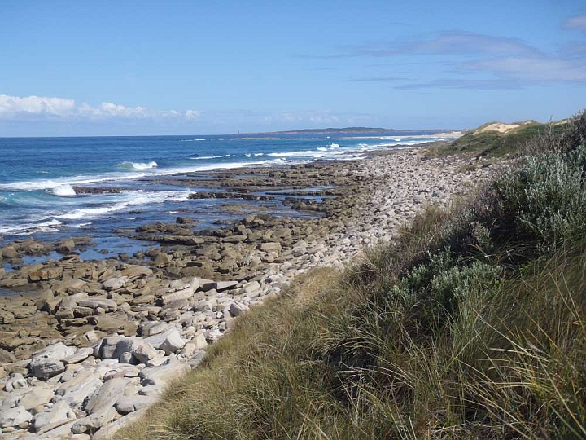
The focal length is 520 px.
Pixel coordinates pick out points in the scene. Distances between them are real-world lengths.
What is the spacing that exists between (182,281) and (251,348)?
298 inches

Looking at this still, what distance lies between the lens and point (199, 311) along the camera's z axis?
9.71 meters

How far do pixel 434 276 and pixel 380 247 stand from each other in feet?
6.85

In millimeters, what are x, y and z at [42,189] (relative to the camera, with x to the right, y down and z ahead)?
(-15156, -1848, 31703)

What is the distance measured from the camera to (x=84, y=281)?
12.8 metres

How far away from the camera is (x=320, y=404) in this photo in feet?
11.3

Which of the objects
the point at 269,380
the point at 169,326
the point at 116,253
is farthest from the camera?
the point at 116,253

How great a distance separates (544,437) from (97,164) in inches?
2188

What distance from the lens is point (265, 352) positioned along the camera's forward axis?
4.65 meters

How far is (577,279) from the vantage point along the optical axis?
10.2 feet

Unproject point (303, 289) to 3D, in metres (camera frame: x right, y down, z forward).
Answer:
(0.14, 0.87, 6.53)

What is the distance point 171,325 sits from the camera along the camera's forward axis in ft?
29.8

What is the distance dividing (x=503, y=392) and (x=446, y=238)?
2.31 meters

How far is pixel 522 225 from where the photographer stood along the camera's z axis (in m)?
4.18

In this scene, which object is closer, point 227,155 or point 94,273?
point 94,273

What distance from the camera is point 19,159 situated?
5966 centimetres

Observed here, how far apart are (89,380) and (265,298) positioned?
2.83 m

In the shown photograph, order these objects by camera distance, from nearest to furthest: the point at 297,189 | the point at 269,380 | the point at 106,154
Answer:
the point at 269,380 < the point at 297,189 < the point at 106,154

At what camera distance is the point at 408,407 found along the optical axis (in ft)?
9.62

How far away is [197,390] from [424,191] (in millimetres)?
18021

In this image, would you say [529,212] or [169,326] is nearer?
[529,212]

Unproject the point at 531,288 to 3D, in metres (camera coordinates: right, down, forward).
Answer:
(1.51, 0.43, 3.31)

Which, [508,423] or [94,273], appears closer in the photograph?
[508,423]
